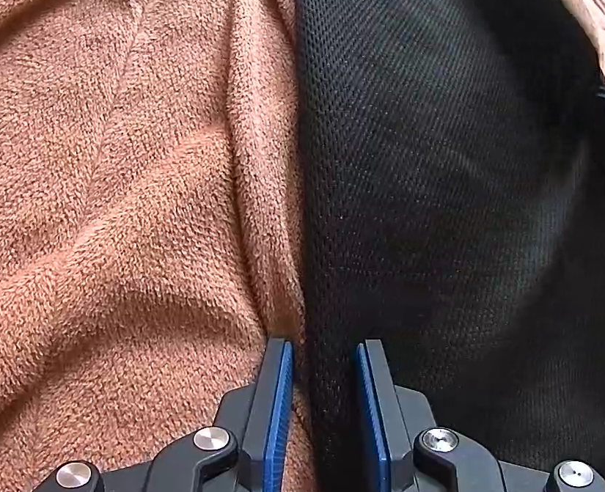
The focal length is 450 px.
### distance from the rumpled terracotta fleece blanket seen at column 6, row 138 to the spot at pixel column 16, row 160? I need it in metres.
Approximately 0.007 m

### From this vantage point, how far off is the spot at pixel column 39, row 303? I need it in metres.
Approximately 0.087 m

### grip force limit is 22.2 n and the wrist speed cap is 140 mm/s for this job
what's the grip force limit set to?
22.2 n

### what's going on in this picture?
a gripper with two blue-padded jaws is held over the edge where a fuzzy brownish-orange fabric meets a black mesh-like one.

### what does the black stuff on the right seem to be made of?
woven mesh fabric

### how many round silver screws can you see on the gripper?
four

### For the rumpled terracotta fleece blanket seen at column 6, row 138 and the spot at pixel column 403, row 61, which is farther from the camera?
The spot at pixel column 403, row 61

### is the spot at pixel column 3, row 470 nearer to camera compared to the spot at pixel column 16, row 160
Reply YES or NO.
YES

